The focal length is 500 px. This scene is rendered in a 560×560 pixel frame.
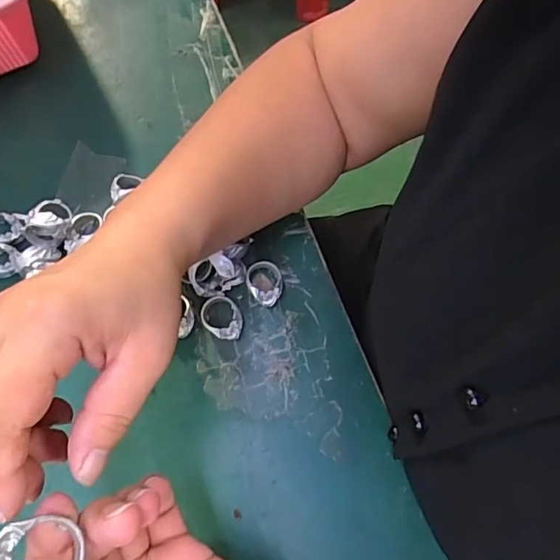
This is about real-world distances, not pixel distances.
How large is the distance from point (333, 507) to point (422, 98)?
0.241 m

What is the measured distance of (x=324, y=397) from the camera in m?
0.318

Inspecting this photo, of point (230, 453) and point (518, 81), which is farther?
point (230, 453)

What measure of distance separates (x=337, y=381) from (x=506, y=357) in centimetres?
13.4

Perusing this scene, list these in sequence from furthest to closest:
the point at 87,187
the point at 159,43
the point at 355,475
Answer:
the point at 159,43
the point at 87,187
the point at 355,475

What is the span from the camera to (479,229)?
0.221 meters

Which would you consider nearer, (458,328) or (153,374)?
(153,374)

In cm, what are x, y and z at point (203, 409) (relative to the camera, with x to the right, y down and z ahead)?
(-4.9, 8.3, 31.6)

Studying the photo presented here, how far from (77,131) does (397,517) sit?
35.8 centimetres

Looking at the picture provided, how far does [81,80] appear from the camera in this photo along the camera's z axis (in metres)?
0.411

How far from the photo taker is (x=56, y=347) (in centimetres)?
17.3

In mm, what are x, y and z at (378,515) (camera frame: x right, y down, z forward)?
(58, 139, 293)

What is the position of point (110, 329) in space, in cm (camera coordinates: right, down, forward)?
(-6.6, 1.9, 19.0)

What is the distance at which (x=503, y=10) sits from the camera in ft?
0.650

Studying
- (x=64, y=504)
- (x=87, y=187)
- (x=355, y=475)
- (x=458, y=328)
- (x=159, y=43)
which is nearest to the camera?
(x=64, y=504)

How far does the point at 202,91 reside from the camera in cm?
40.2

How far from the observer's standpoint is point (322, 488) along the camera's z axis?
0.982ft

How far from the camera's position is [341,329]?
0.335 m

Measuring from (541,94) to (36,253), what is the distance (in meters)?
0.302

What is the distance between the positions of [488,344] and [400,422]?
7.3 cm

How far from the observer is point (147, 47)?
421 millimetres

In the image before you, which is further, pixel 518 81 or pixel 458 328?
pixel 458 328

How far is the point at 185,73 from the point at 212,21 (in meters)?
0.059
